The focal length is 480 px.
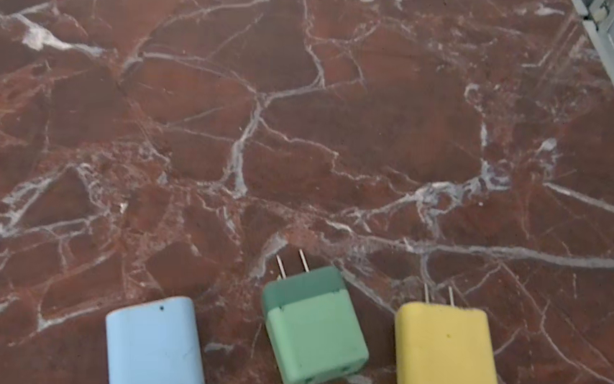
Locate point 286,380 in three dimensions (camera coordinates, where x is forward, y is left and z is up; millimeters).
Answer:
(225, 11, -81)

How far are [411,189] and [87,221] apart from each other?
200 mm

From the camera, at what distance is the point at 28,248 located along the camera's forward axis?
0.26 meters

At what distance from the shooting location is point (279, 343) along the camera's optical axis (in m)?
0.23

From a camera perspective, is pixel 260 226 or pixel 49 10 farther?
pixel 49 10

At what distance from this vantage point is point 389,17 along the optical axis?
1.314 feet

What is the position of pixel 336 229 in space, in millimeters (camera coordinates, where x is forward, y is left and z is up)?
(294, -16, -21)

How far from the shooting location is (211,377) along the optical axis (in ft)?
0.79

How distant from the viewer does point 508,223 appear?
12.14 inches

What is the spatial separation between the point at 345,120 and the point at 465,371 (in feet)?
0.56

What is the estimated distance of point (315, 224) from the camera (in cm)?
29.4

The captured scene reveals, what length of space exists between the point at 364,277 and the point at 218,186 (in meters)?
0.10

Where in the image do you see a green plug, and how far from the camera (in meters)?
[314,330], 0.232 meters

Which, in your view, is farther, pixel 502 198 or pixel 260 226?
pixel 502 198

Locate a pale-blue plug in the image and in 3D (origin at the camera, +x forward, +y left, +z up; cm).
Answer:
(154, 357), at (21.6, 7.0, -7.0)

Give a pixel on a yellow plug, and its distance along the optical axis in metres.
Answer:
(445, 362), 0.231 metres

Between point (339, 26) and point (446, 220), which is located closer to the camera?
point (446, 220)

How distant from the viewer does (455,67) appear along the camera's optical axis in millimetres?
378

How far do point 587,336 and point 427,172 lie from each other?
119 millimetres

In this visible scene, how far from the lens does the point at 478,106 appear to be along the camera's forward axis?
1.175ft
